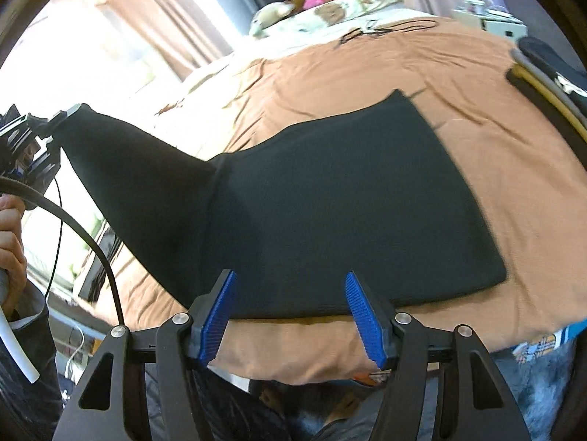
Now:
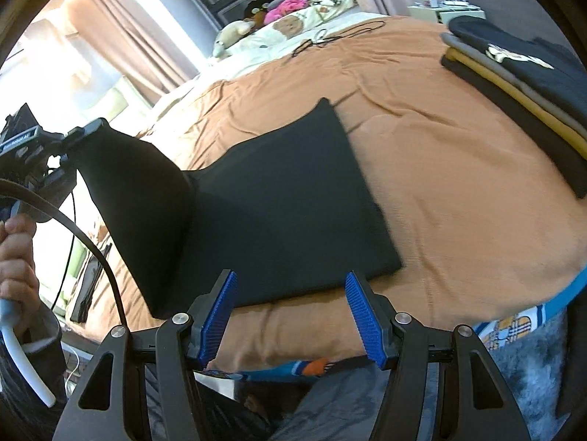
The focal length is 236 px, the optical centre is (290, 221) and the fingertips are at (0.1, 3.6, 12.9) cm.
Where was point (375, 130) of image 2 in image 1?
[458, 134]
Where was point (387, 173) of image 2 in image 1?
[476, 181]
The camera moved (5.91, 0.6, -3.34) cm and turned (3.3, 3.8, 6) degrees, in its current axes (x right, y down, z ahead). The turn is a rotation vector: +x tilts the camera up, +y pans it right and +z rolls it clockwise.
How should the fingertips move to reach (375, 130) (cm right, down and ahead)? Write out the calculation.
Match in image 1: (458, 134)
Lens distortion: too large to triangulate
Estimated depth ≈ 24.9 cm
Right of the camera ≈ 10.0 cm
Down from the camera ≈ -10.6 cm
From the fingertips = (right, down, depth) − fingertips = (10.0, -10.6, 24.9) − (0.1, 3.6, 12.9) = (9.9, -14.2, 12.0) cm
If I closed now, would that point be between the fingertips? no
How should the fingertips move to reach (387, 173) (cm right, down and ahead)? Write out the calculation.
Match in image 1: (476, 181)
Lens distortion: too large to triangulate
Estimated depth ≈ 20.7 cm
Right of the camera ≈ 9.2 cm
Down from the camera ≈ -4.6 cm
From the fingertips = (right, down, depth) − fingertips = (9.2, -4.6, 20.7) − (0.1, 3.6, 12.9) = (9.1, -8.2, 7.8) cm
If I closed now, would that point be between the fingertips? no
